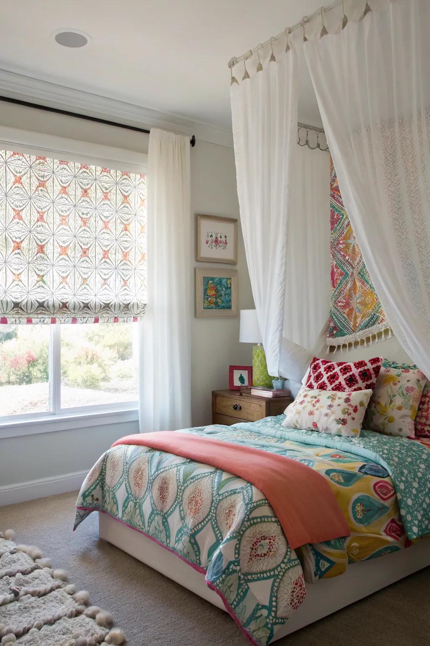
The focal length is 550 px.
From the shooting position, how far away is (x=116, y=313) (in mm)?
4121

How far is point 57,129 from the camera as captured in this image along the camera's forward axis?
3926mm

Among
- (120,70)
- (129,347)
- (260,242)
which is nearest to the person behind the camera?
(260,242)

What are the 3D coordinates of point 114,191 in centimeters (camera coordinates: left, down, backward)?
(77, -100, -420)

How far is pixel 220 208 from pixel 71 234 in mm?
1410

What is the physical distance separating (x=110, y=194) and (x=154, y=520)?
2.53 meters

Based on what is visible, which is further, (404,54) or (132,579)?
(132,579)

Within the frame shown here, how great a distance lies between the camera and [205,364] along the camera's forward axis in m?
4.68

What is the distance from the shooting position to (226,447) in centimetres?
272

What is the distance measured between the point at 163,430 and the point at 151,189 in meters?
1.88

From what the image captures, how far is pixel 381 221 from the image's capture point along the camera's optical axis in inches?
87.9

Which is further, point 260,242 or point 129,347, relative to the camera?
point 129,347

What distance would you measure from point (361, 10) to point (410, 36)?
33cm

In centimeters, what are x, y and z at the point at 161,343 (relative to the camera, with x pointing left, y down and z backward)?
(41, 16, -429)

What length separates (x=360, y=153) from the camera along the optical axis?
90.8 inches

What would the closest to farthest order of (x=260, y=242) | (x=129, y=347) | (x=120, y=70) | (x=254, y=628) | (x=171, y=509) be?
(x=254, y=628)
(x=171, y=509)
(x=260, y=242)
(x=120, y=70)
(x=129, y=347)

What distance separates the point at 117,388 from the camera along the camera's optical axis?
432 centimetres

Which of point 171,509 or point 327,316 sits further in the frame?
point 327,316

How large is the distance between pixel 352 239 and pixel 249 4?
5.60 ft

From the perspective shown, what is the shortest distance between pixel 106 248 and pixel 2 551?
2174 millimetres

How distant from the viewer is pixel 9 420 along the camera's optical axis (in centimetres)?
379

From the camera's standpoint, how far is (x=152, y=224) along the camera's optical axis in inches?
167

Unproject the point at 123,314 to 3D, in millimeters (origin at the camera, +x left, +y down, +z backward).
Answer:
(693, -62, -4152)
